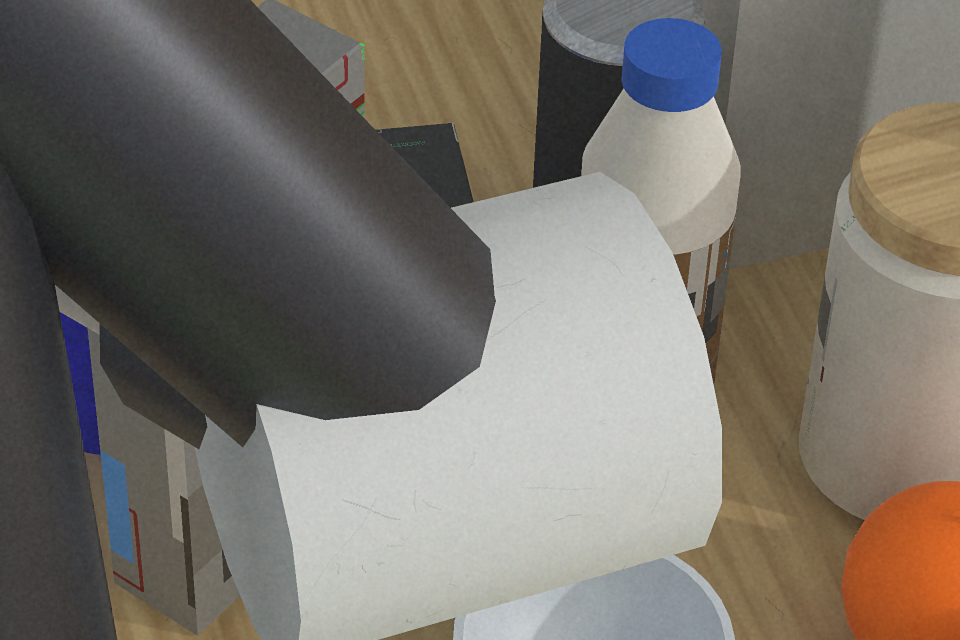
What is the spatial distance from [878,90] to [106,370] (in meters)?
0.447

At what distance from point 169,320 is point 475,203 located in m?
0.086

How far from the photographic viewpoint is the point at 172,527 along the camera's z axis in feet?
2.683

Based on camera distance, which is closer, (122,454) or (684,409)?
(684,409)

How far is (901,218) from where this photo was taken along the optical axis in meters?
0.802

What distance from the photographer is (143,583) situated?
0.850 meters

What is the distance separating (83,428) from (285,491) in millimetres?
418

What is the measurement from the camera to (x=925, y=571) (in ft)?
2.628

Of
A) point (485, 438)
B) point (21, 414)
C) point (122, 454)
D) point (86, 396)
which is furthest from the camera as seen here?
point (86, 396)

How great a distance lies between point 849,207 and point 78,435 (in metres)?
0.397

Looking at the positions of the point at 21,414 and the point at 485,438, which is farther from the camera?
the point at 485,438

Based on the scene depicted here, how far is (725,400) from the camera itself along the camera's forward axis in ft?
3.050

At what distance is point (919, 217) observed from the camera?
0.802 meters

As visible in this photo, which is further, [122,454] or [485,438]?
[122,454]

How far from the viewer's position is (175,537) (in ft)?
2.690

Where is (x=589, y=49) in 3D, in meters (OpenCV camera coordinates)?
(0.035, -0.087, 0.857)

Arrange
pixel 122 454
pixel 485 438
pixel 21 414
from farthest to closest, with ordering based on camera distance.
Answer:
pixel 122 454 → pixel 485 438 → pixel 21 414

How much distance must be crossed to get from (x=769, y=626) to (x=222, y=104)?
450 millimetres

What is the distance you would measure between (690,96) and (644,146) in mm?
23

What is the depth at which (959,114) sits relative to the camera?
83.8 cm

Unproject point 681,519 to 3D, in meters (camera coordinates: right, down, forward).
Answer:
(0.039, 0.039, 0.521)

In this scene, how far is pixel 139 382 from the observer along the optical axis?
0.552 metres

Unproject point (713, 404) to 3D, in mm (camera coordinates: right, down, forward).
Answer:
(45, 16, 511)
